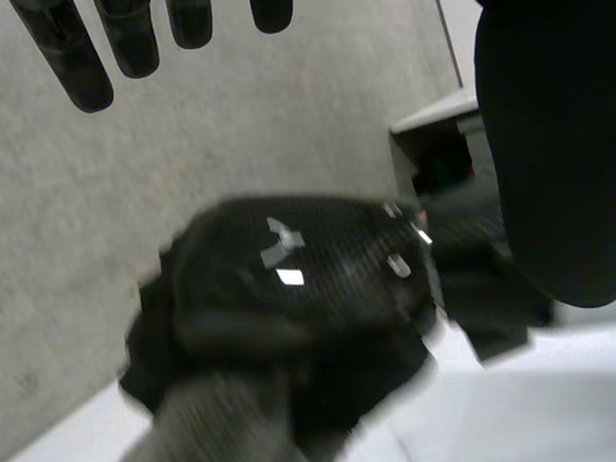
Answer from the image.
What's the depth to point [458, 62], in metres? Its depth is about 2.48m.
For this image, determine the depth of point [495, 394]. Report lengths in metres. About 0.43m.
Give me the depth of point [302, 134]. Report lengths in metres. Close to 1.30m.
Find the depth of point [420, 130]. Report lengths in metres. It's 1.84m away.
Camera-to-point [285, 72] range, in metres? 1.28m from the camera.
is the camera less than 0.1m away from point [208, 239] Nope.
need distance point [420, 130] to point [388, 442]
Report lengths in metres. About 1.57m.
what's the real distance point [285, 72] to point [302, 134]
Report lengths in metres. That's roughly 0.17m.
